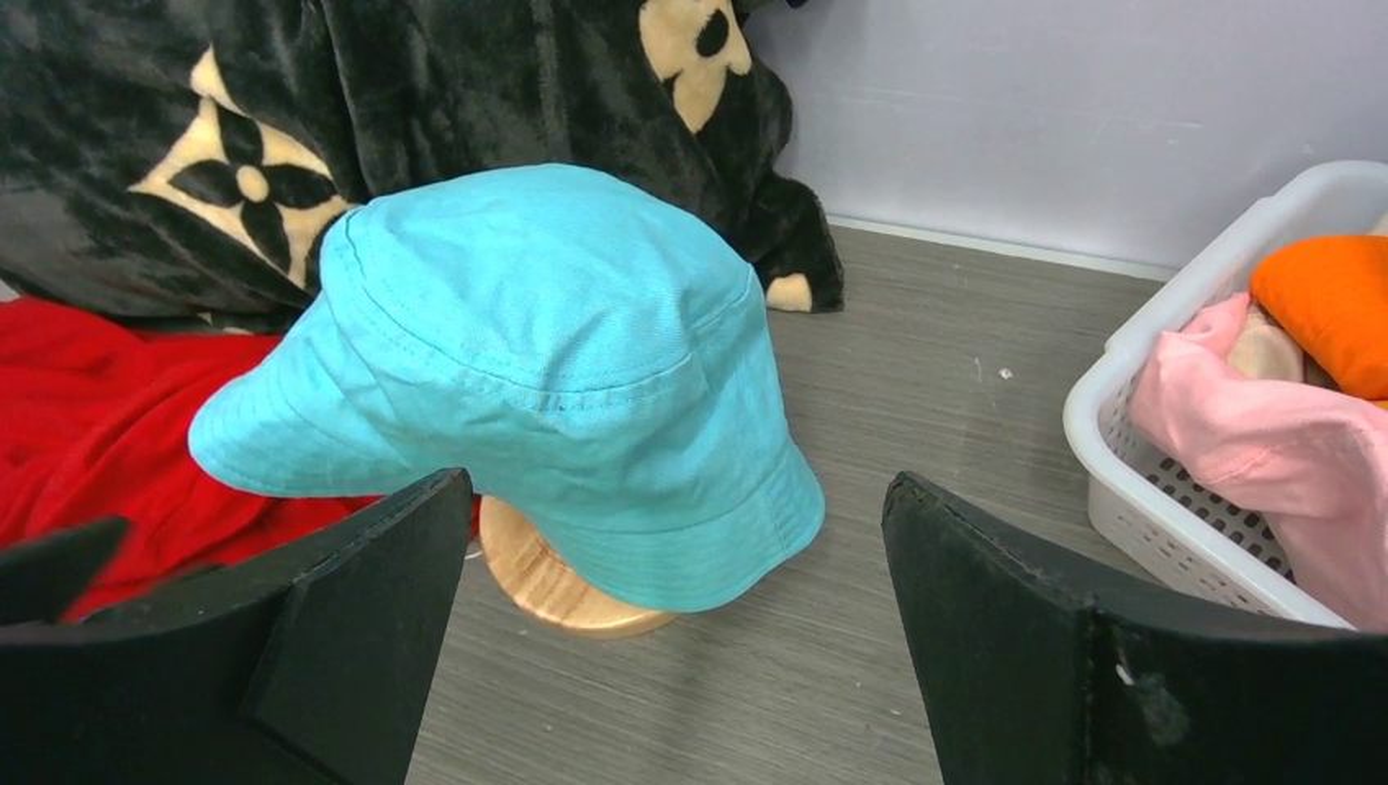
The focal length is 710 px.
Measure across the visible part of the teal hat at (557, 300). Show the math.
Physical size ≈ 12.4 cm
Endpoints: (500, 497), (595, 172)
Size in the image = √((595 − 500)² + (497 − 172)²) = 339 px
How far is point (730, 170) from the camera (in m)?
0.47
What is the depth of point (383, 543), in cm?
10.8
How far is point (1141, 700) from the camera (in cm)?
6.6
